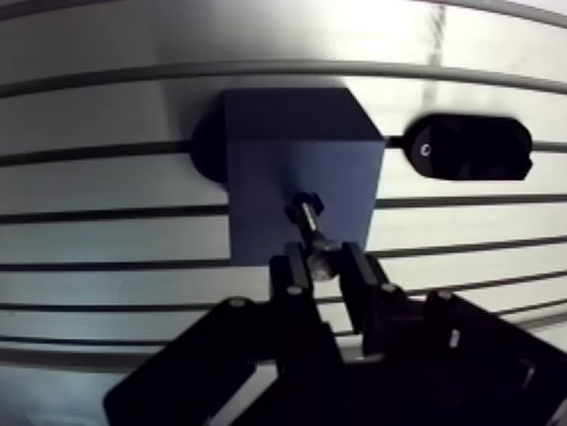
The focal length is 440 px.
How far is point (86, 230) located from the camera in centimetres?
29.3

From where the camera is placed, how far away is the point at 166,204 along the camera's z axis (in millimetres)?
288

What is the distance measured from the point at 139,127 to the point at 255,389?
0.30 metres

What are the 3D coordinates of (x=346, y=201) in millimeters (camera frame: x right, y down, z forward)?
(32, -6, 216)

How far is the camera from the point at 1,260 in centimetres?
30.0

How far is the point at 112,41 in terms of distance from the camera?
0.711 feet

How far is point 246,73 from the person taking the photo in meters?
0.24

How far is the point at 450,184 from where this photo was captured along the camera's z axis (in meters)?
0.31

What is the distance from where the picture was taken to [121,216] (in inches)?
11.51

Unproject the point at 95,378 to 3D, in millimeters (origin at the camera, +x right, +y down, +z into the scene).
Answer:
(-186, 167, 383)

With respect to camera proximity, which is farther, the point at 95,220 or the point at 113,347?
the point at 113,347

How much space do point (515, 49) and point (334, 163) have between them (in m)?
0.16

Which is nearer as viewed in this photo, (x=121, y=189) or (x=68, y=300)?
(x=121, y=189)

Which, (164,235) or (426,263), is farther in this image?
(426,263)

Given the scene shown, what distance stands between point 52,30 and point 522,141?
313mm

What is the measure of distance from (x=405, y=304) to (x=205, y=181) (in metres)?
0.18

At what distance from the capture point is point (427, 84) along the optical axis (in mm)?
257

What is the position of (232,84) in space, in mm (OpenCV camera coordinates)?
(-29, -75, 243)

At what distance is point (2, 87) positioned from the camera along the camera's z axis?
225 millimetres

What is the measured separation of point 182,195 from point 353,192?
125 millimetres

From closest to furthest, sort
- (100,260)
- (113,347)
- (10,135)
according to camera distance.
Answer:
(10,135) → (100,260) → (113,347)

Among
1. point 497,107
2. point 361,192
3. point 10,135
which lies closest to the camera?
point 361,192

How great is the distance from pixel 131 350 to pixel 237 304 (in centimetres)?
30.4
